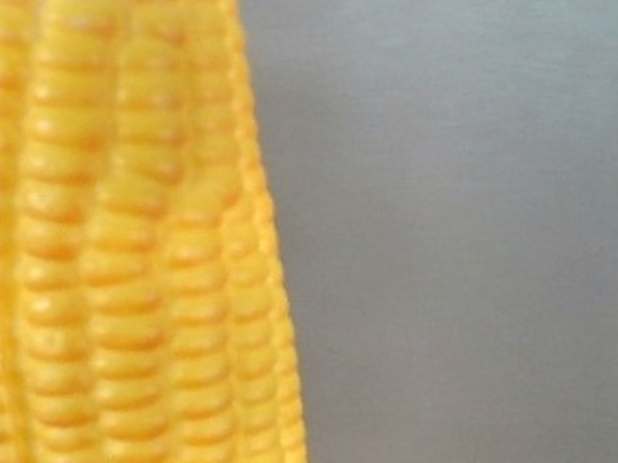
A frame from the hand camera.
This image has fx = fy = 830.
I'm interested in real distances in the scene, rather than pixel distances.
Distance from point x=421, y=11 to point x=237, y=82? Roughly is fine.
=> Around 19 cm.
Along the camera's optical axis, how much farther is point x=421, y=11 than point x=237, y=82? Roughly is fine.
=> Around 17 cm.
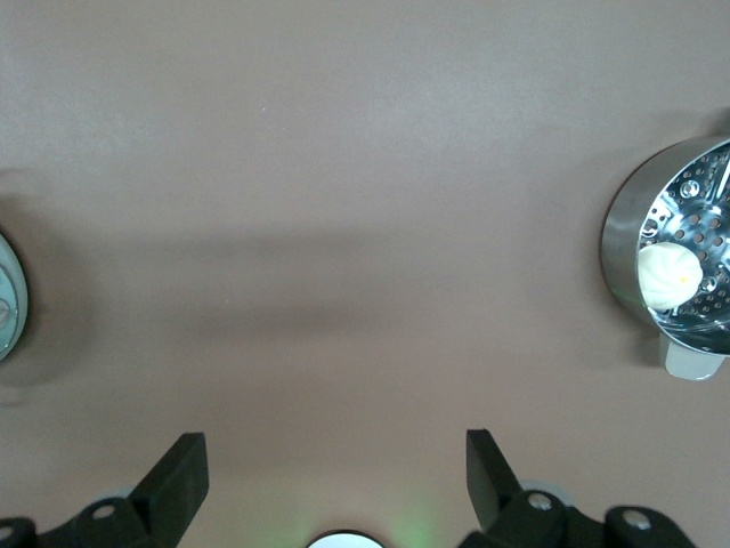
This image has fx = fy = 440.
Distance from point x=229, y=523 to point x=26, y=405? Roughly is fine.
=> Around 34 cm.
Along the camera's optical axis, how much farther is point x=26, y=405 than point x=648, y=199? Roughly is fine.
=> Around 16 cm.
